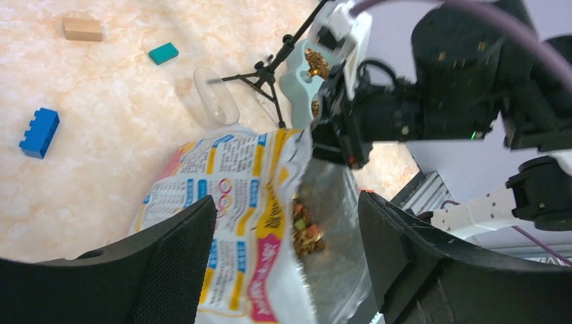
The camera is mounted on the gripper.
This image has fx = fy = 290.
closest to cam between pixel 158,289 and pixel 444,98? Pixel 158,289
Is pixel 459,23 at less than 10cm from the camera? No
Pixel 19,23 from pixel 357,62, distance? ~53.3cm
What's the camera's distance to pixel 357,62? ~25.4cm
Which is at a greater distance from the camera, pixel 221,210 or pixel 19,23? Pixel 19,23
